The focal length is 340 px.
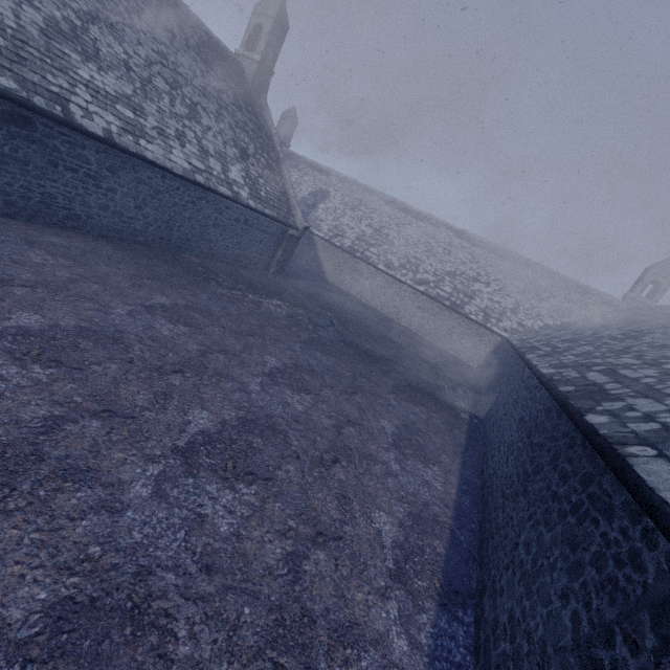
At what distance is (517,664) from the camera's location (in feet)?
10.5

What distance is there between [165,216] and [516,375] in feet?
45.6

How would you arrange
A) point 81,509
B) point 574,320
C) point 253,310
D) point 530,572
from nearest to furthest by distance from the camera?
point 81,509 < point 530,572 < point 253,310 < point 574,320

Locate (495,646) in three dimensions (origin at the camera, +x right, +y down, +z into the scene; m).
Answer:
(1.76, 3.40, 3.66)

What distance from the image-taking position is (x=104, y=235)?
35.4 ft

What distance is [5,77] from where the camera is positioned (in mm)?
7445

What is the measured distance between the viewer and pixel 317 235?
28.0 m

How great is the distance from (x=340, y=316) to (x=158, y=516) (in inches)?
563

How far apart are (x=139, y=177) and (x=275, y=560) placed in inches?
461

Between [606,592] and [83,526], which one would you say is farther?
[83,526]

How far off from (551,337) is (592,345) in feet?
17.6

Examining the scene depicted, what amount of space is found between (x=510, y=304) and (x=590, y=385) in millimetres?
20224

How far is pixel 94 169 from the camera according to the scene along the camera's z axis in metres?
9.63

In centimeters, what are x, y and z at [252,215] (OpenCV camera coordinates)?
(-385, -561, 1569)

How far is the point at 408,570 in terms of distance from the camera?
182 inches

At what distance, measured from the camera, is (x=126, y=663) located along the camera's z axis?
2.54 metres

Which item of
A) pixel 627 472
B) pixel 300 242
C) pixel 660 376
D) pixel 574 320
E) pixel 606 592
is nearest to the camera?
pixel 606 592

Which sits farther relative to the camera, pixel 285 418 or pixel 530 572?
pixel 285 418

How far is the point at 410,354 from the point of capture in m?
17.4

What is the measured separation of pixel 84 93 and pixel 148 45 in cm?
460

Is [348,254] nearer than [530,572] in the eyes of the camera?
No

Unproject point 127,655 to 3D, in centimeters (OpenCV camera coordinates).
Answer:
(-160, 247, 257)

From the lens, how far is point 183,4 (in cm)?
1463
